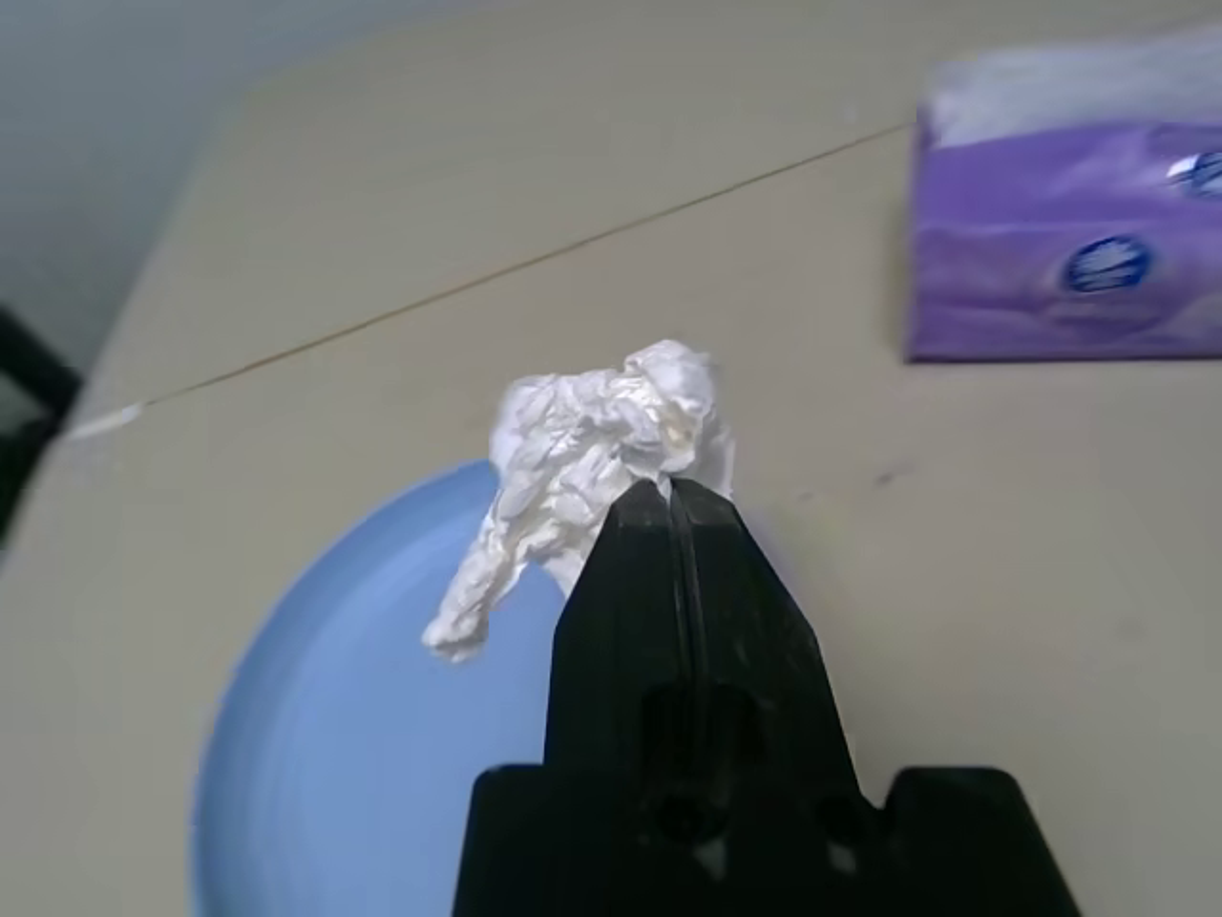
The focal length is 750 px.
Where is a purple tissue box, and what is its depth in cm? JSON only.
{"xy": [1066, 243], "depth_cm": 23.8}
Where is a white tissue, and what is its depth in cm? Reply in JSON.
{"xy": [575, 438], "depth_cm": 12.9}
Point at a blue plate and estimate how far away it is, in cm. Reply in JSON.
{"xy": [354, 740], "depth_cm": 24.5}
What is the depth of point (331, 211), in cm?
55.1
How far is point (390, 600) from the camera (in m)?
0.28
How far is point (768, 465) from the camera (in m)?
0.28
